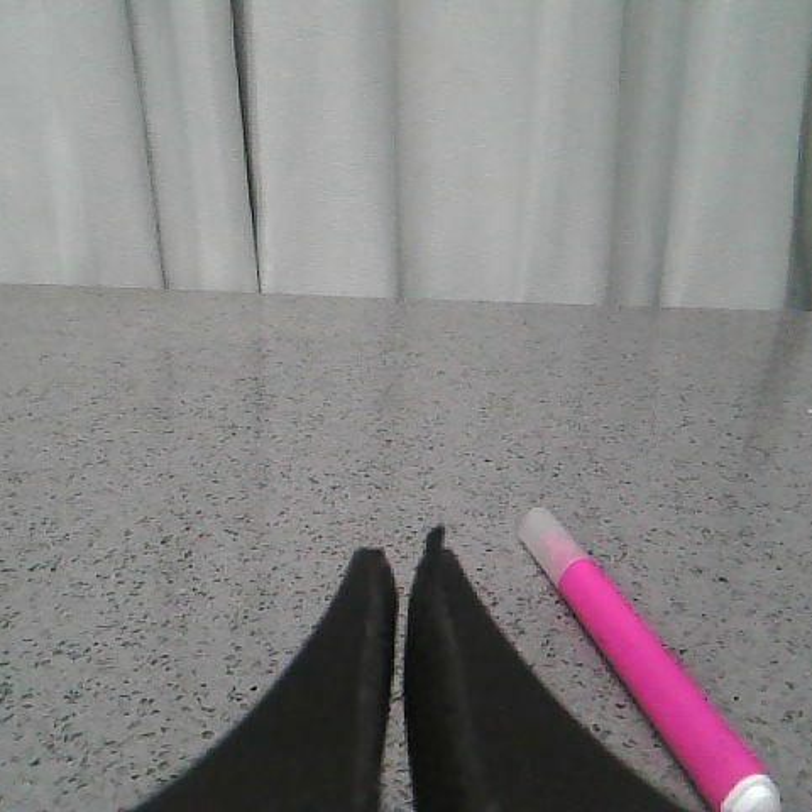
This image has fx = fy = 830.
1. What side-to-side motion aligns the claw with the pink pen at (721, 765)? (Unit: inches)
Best guess: 3.1 inches right.
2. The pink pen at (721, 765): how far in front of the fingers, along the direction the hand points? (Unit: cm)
About 6.0 centimetres.
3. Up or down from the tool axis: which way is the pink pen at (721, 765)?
The gripper should go down.
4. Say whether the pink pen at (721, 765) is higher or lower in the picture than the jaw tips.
In the picture, the pink pen at (721, 765) appears lower than the jaw tips.
